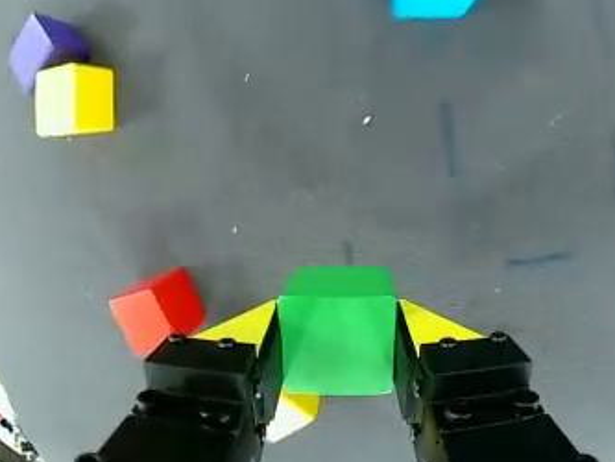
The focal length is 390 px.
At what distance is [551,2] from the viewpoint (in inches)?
4.76

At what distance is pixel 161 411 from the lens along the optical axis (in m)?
0.07

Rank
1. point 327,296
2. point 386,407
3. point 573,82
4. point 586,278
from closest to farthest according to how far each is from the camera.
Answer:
point 327,296, point 573,82, point 586,278, point 386,407

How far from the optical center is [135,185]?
181mm

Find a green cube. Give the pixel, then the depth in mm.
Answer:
(338, 329), 99 mm

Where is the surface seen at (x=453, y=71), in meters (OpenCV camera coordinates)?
(0.058, -0.063, 0.139)

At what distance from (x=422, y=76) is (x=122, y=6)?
15.2 cm

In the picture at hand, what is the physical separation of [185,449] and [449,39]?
0.16 m

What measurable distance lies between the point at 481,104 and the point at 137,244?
176 mm

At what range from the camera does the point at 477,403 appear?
69 mm

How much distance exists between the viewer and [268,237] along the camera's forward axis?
174 millimetres

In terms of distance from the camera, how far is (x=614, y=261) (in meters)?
0.15

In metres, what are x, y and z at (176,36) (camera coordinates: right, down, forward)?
(-0.063, -0.087, 0.157)

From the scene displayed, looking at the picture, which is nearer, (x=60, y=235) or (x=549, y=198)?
(x=549, y=198)

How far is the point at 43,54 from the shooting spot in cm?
14.1

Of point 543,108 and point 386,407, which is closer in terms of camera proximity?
point 543,108

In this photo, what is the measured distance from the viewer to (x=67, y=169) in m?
0.19

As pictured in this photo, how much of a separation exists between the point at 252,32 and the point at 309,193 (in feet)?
0.24
